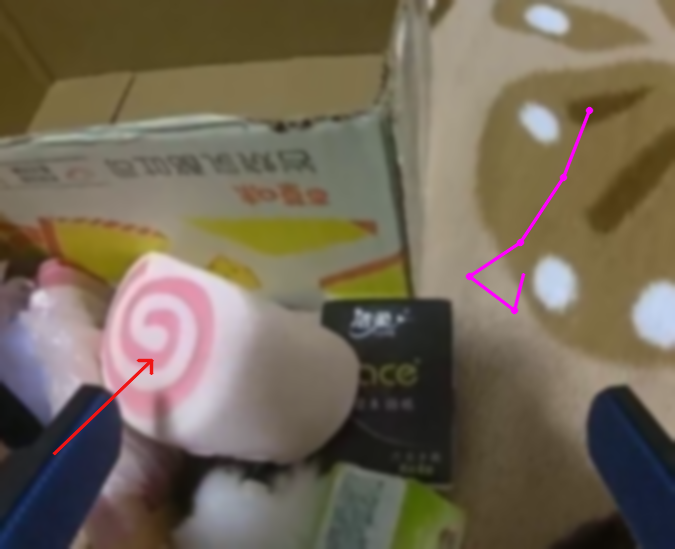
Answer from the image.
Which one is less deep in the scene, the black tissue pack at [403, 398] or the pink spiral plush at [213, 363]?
The nearer one is the pink spiral plush.

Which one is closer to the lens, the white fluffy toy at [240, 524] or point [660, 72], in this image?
That would be the white fluffy toy at [240, 524].

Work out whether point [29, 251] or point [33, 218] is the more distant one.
Point [29, 251].

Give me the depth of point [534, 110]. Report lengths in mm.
Maybe 241 mm.

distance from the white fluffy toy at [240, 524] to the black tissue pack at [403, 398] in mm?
Close to 66 mm.

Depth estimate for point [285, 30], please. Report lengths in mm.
About 262 mm.

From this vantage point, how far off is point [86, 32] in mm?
Approximately 271 mm.

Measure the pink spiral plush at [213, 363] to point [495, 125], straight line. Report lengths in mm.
173 mm or so.

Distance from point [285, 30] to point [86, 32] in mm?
Looks like 119 mm.

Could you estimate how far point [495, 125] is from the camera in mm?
242 mm from the camera.

